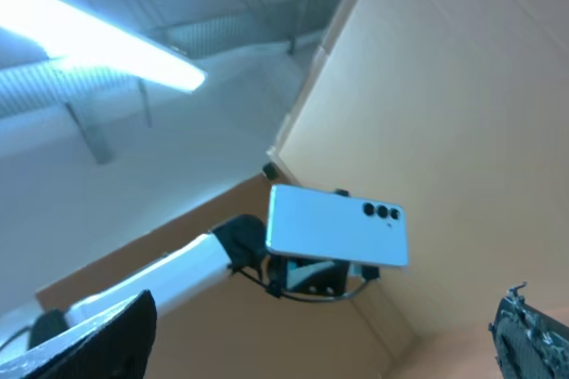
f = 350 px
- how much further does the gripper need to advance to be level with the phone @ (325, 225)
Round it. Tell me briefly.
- I'd say 23 cm.
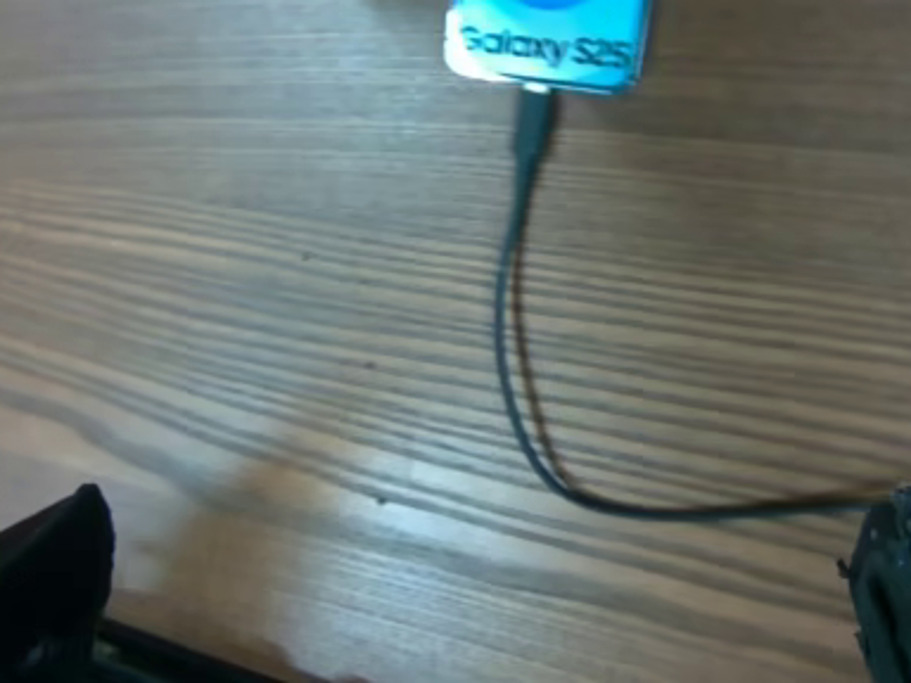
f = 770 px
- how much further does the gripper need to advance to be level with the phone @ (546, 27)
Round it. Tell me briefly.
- I'd say 21 cm.
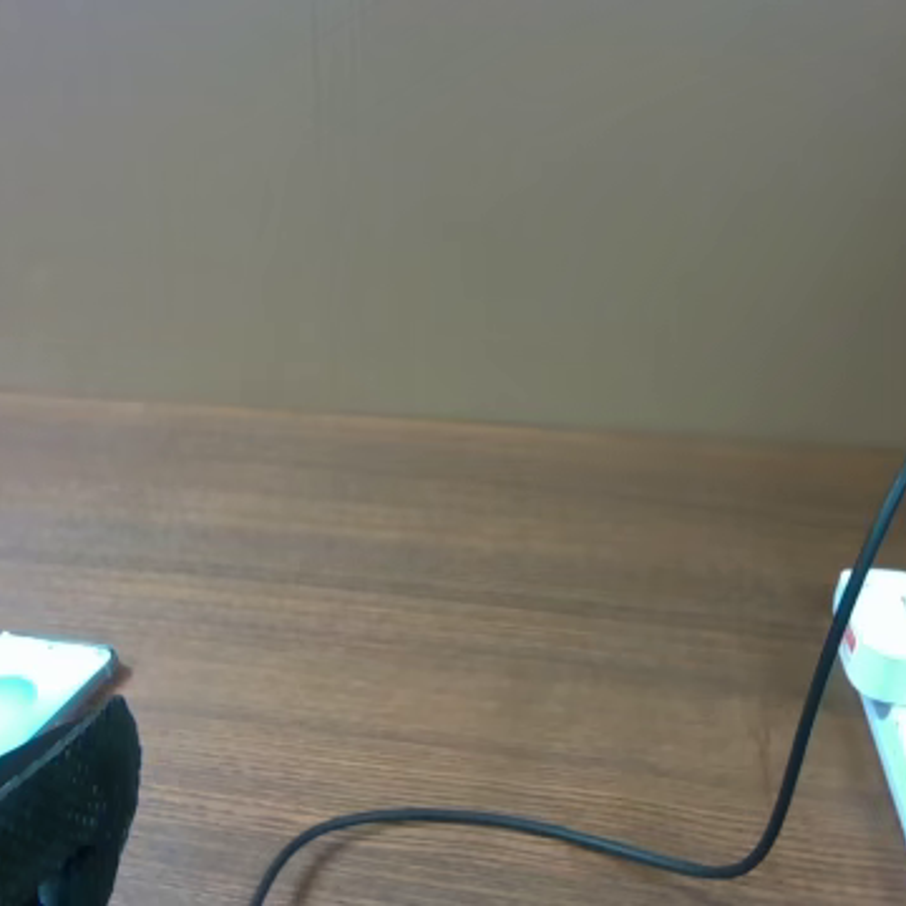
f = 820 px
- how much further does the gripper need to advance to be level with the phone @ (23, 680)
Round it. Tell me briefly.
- I'd say 21 cm.
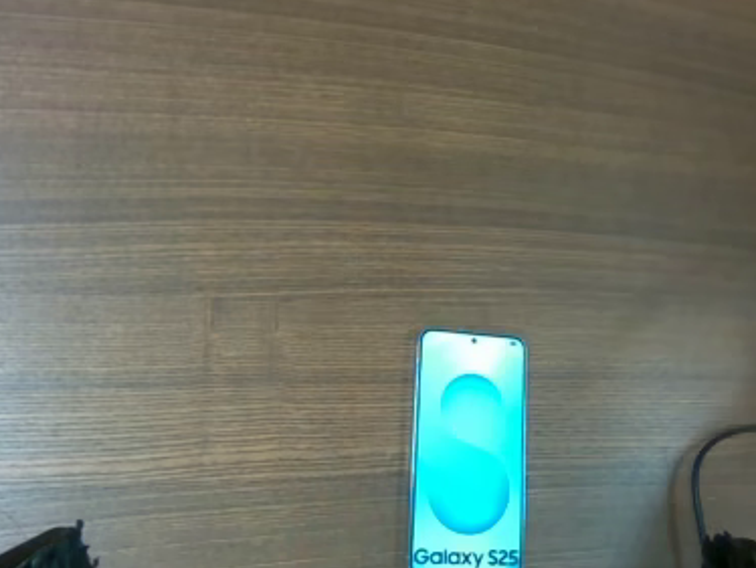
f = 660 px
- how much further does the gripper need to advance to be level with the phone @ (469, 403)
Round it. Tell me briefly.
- I'd say 27 cm.
